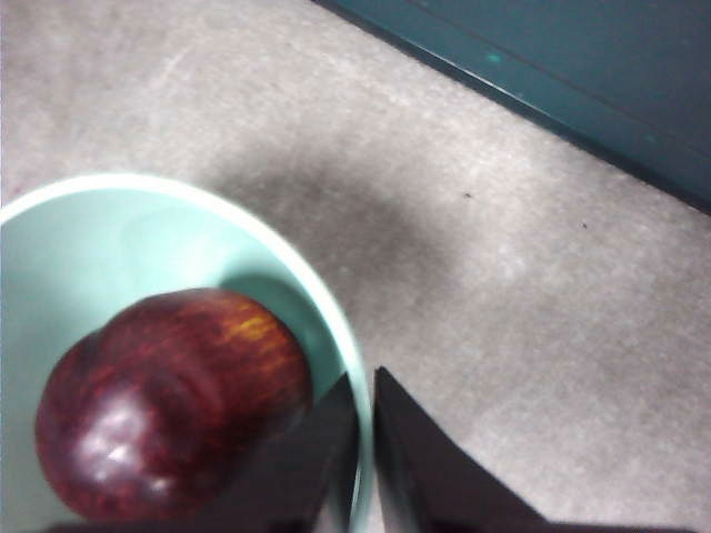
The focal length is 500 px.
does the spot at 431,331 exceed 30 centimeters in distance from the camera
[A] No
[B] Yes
A
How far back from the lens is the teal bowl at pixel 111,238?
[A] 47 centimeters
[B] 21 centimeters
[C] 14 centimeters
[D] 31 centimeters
C
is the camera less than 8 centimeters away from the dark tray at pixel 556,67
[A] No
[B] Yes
A
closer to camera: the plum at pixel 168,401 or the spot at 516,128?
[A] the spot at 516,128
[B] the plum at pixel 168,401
B
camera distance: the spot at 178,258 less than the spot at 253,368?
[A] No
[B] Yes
A
